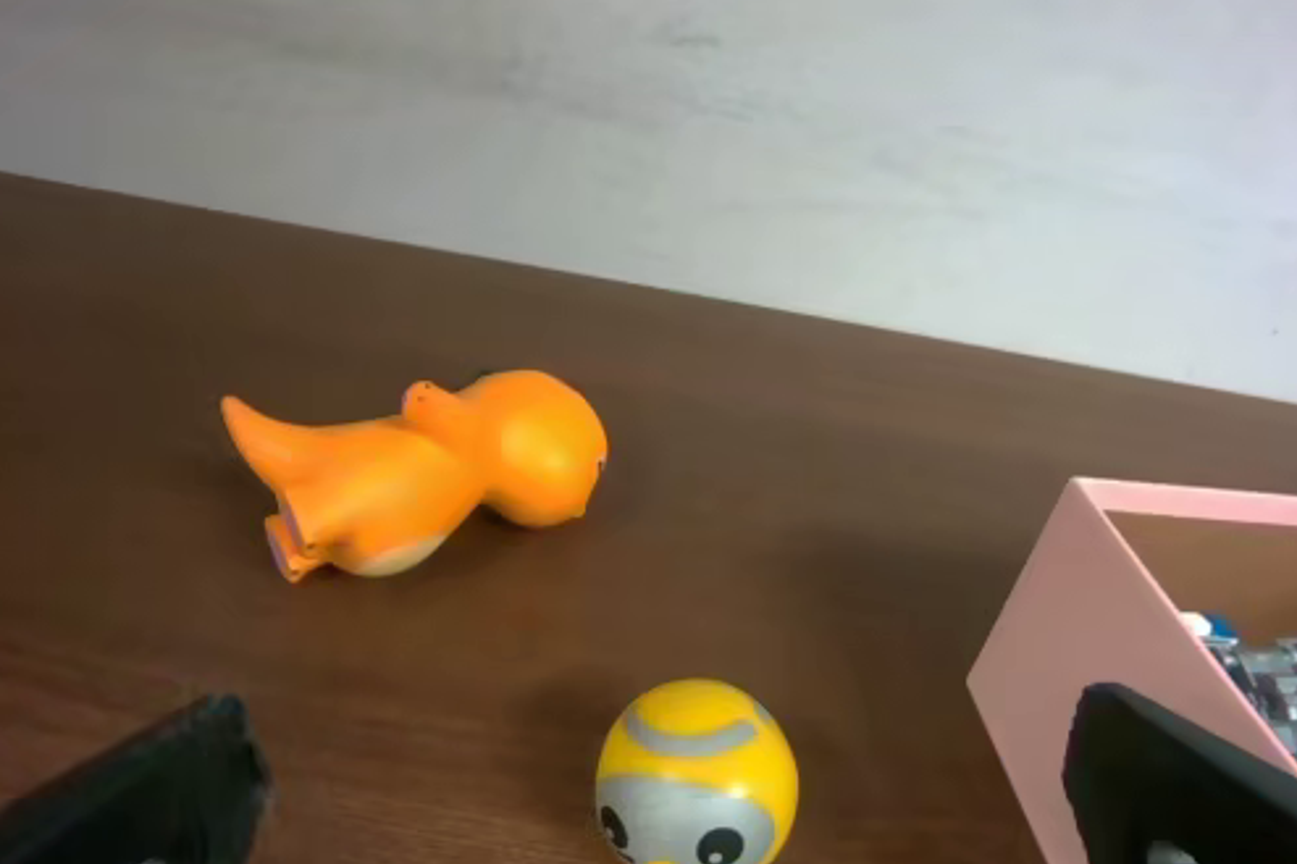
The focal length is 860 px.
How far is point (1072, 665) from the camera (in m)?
0.276
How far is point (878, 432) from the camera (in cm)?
50.0
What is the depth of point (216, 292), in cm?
51.8
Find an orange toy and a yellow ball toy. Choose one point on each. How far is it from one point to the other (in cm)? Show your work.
Orange toy: at (382, 481), depth ≈ 30.6 cm
Yellow ball toy: at (697, 783), depth ≈ 22.5 cm
Gap in the image plane ≈ 13.4 cm
Depth gap = 30.6 − 22.5 = 8.1 cm
Distance = √(gap in the image plane² + depth gap²) = √(13.4² + 8.1²) = 15.7 cm
